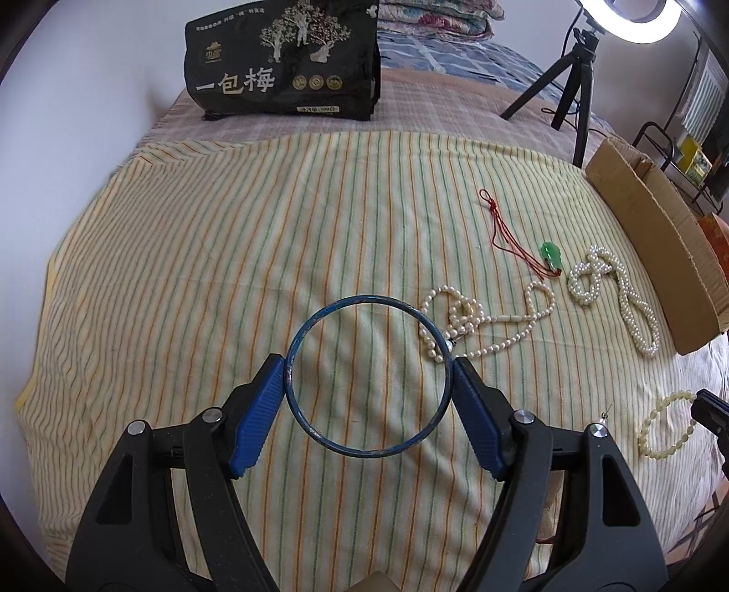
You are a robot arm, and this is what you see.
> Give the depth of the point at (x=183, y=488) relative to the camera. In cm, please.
9.8 cm
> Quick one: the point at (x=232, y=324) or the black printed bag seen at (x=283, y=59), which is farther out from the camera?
the black printed bag seen at (x=283, y=59)
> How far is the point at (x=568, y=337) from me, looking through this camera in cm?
15.1 cm
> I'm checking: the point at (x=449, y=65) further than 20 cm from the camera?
yes
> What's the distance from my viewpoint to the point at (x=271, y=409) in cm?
9.4 cm
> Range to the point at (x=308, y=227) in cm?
18.2 cm
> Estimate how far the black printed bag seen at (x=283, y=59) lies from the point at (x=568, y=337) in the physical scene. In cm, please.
35.5 cm
